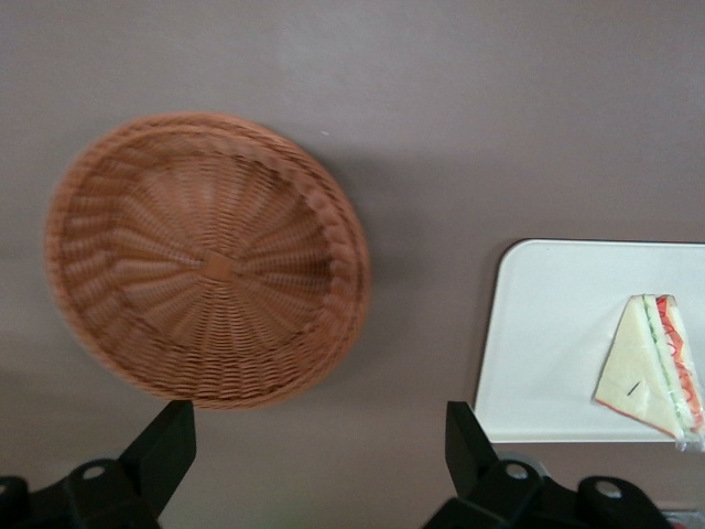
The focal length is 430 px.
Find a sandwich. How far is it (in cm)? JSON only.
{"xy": [652, 365], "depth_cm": 43.8}
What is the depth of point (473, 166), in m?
0.418
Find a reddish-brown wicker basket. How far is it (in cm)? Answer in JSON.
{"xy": [210, 266], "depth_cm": 43.1}
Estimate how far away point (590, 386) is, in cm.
51.8
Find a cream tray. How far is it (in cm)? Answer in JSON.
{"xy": [551, 353], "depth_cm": 49.8}
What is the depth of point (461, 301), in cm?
47.1
